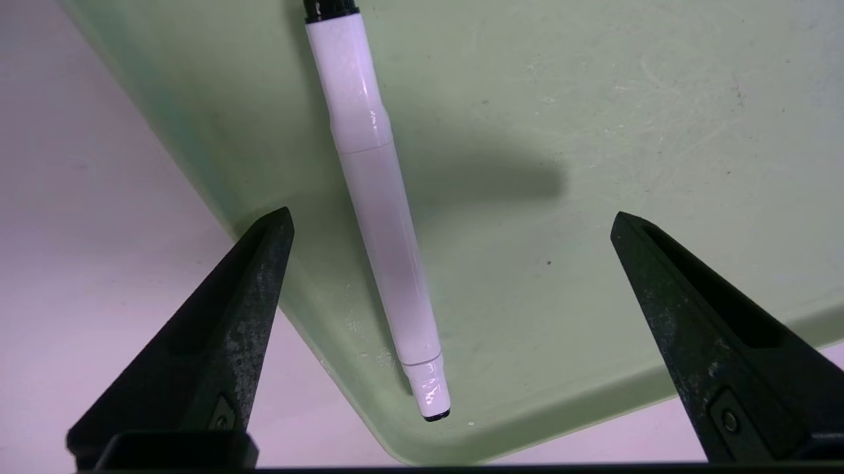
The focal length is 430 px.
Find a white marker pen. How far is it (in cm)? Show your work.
Location: (378, 218)
Endpoints: (356, 213), (407, 201)
Apparent size = √((407 - 356)² + (213 - 201)²) = 52 px
Real size ≈ 1.5 cm
Depth = focal length · real size / apparent size = 430 · 1.5 / 52 = 12.4 cm
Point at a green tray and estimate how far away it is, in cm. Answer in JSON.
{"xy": [593, 131], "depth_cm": 13.3}
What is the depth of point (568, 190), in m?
0.143
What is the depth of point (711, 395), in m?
0.083
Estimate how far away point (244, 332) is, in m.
0.088
